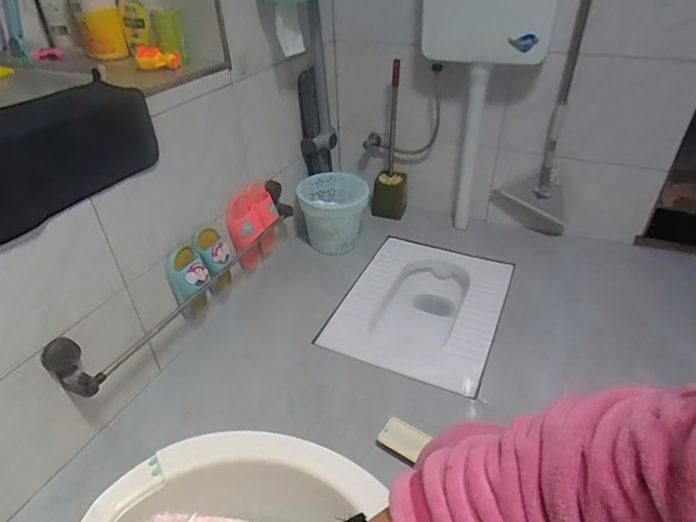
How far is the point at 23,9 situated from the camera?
117.8 cm

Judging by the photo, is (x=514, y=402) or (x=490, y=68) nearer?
(x=514, y=402)

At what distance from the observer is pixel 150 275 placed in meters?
1.084

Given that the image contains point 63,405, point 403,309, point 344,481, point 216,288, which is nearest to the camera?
point 344,481

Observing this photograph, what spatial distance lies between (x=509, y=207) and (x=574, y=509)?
1.395 metres

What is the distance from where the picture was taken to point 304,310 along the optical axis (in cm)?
134.5

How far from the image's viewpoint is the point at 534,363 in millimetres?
1198

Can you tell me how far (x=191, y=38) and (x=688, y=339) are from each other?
4.904ft

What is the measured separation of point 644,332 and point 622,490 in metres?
1.219

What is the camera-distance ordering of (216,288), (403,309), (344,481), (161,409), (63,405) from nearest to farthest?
(344,481), (63,405), (161,409), (216,288), (403,309)

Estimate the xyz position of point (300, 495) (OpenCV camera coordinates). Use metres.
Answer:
(-0.074, 0.362, 0.693)

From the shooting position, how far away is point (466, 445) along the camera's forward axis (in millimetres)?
353

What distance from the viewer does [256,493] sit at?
0.720 meters

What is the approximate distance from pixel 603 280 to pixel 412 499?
1305mm

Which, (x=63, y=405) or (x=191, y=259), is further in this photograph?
(x=191, y=259)

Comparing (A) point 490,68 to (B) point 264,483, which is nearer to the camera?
(B) point 264,483

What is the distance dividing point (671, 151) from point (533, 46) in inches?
21.38

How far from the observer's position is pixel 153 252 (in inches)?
42.43

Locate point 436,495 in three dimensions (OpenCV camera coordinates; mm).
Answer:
(63, 167, 320)

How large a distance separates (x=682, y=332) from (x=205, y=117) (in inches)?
54.68

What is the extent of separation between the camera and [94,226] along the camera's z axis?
0.839 metres

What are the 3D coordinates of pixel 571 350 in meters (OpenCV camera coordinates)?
(0.622, 0.250, 1.251)

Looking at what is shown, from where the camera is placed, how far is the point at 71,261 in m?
0.811
